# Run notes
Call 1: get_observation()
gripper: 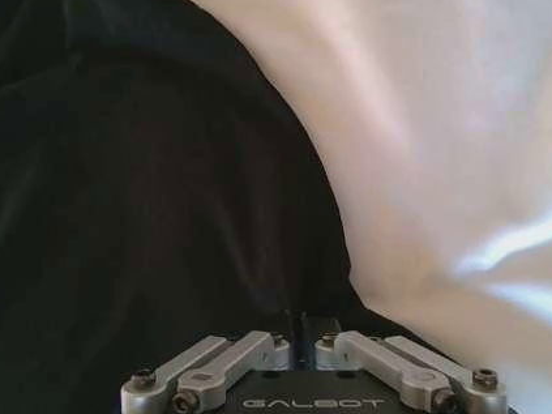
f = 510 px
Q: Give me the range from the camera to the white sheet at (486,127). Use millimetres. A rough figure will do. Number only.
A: 240
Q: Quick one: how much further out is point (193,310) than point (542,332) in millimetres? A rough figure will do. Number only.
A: 35
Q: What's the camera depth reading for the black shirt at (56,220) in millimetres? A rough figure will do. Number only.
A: 299
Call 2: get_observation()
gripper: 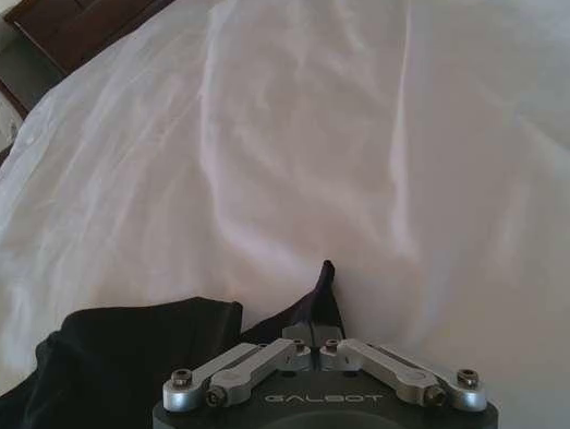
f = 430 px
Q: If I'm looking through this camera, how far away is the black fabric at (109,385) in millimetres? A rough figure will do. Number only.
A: 298
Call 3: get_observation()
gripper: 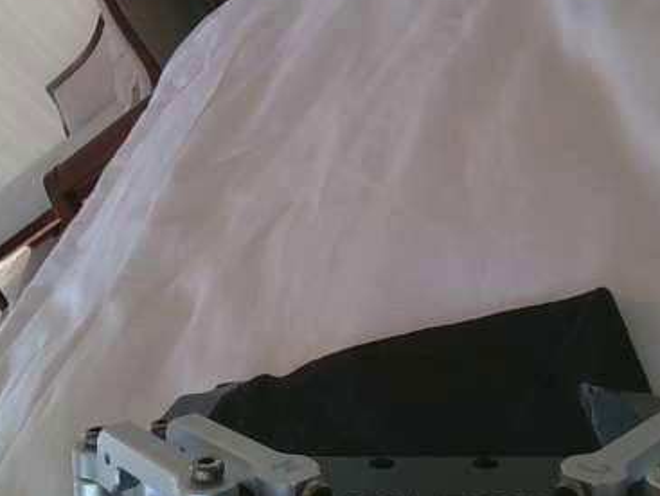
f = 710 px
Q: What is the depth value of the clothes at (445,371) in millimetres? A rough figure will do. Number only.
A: 250
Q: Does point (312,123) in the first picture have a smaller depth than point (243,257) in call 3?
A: yes
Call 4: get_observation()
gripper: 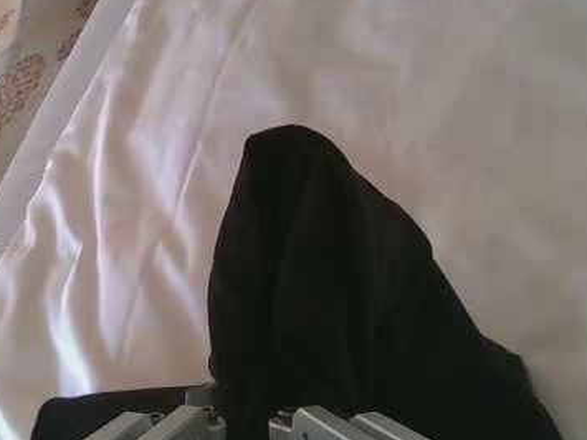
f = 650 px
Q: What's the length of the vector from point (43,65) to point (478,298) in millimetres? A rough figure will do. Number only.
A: 2761
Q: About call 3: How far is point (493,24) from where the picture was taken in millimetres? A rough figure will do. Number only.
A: 436
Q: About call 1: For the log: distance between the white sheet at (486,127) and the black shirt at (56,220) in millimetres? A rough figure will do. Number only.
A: 240
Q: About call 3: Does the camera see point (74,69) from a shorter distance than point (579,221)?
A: no
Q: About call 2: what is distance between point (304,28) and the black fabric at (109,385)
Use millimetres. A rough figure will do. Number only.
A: 427
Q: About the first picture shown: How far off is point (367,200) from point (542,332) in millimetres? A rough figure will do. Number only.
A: 97
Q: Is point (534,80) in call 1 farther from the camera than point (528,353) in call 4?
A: no
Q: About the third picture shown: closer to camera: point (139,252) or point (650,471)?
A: point (650,471)
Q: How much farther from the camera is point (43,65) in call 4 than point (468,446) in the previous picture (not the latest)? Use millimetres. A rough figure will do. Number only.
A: 2524
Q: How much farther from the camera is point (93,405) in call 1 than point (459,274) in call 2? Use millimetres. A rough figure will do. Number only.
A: 41
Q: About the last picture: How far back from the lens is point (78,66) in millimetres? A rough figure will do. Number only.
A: 1320
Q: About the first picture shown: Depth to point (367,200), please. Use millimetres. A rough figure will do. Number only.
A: 257
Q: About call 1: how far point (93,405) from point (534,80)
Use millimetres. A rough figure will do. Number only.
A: 267
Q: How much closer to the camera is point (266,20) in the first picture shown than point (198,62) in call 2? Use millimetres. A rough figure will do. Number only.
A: 377
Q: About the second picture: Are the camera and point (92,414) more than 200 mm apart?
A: yes
